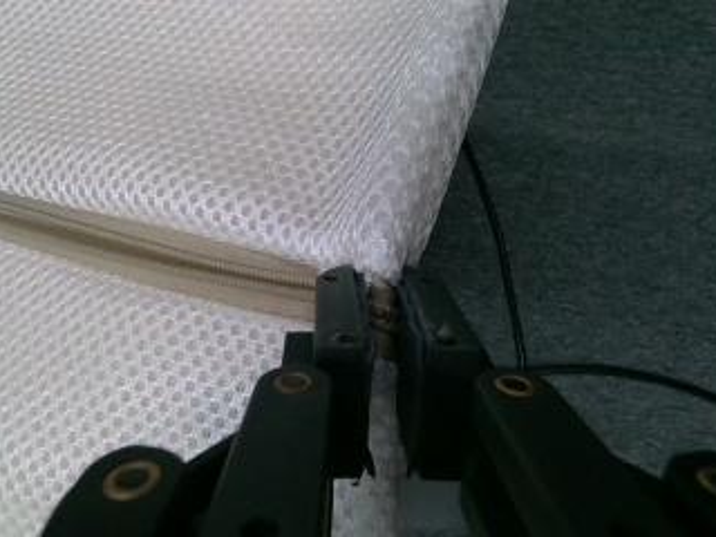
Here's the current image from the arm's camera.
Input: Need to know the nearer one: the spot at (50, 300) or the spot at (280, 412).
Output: The spot at (280, 412)
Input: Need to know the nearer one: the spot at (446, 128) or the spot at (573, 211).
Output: The spot at (446, 128)
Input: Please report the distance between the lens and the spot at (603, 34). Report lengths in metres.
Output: 0.792 metres
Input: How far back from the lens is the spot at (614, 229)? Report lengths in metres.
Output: 0.745 metres
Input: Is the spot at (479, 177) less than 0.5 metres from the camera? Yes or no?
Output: No
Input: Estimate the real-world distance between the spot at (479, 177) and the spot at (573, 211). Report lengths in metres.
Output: 0.148 metres
